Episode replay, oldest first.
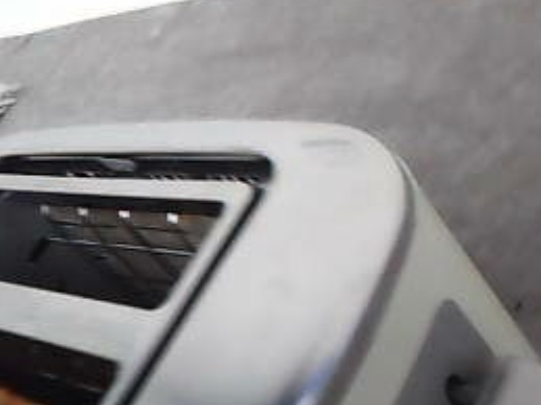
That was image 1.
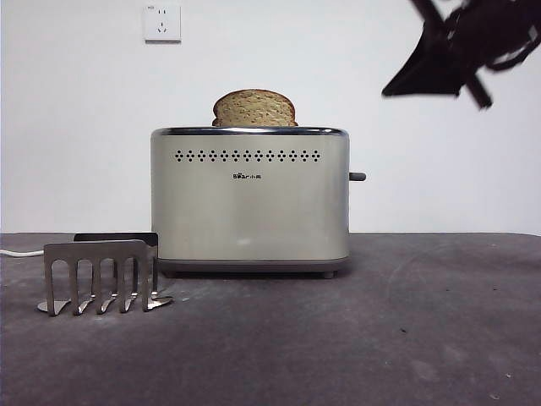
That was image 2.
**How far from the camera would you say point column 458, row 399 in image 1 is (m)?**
0.223 meters

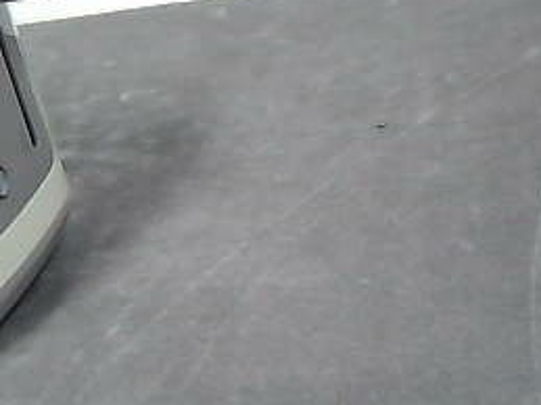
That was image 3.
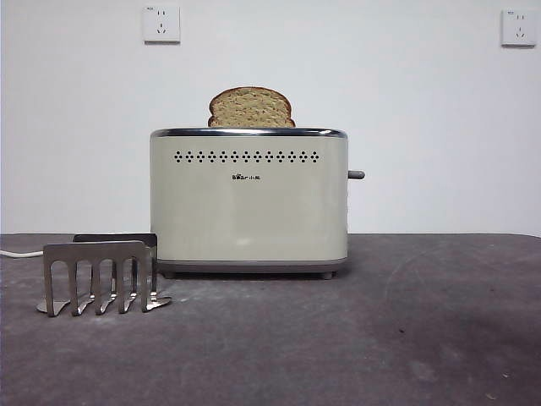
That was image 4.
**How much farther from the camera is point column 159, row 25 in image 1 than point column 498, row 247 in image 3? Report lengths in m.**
0.440 meters

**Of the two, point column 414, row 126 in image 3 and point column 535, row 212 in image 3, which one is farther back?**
point column 414, row 126 in image 3

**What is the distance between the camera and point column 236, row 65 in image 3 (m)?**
0.632 meters

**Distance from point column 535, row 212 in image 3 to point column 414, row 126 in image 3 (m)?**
0.113 meters

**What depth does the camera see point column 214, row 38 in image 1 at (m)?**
0.752 meters

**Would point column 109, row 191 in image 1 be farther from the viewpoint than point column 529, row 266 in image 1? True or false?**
false

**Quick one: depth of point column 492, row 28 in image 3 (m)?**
0.608 meters

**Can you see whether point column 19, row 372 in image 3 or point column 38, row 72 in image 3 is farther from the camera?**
point column 38, row 72 in image 3

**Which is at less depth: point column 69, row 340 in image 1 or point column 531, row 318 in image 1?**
point column 69, row 340 in image 1

